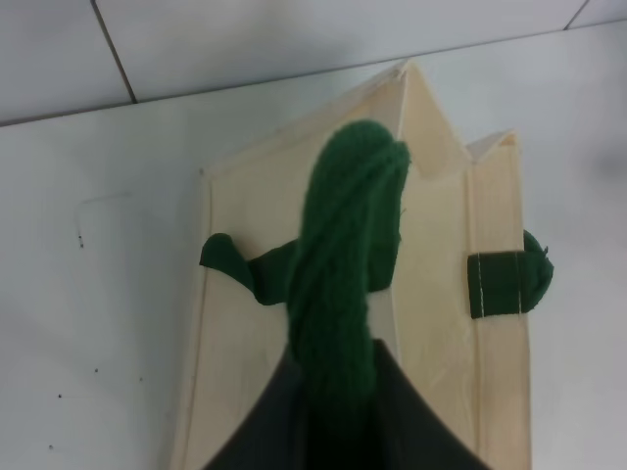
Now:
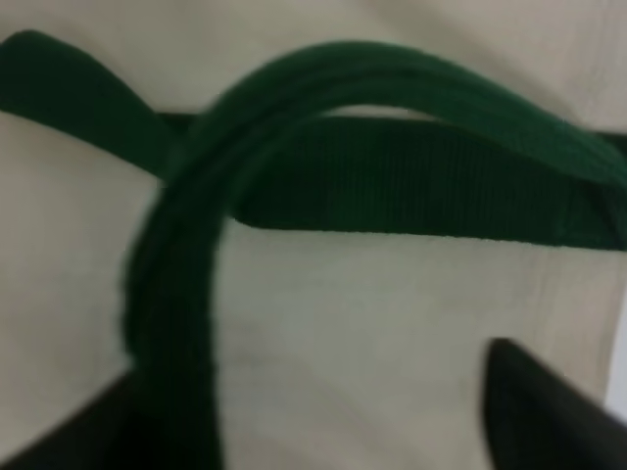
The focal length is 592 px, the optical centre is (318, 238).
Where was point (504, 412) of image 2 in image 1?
on the gripper
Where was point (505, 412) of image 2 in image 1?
on the gripper
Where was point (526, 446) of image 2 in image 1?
on the gripper
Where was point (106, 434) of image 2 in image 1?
on the gripper
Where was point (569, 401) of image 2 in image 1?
on the gripper
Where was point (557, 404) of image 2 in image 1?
on the gripper
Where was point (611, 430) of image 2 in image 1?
on the gripper
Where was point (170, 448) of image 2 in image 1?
on the gripper
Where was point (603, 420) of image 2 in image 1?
on the gripper
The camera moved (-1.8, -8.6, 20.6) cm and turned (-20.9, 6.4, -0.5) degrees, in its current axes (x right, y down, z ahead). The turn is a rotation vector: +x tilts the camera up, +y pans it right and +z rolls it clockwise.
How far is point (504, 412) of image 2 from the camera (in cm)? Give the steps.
Same point in image 1: it moves with the camera, so can't triangulate
Depth ≈ 10.9 cm
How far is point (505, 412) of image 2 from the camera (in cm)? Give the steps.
Same point in image 1: it moves with the camera, so can't triangulate
Depth ≈ 10.9 cm
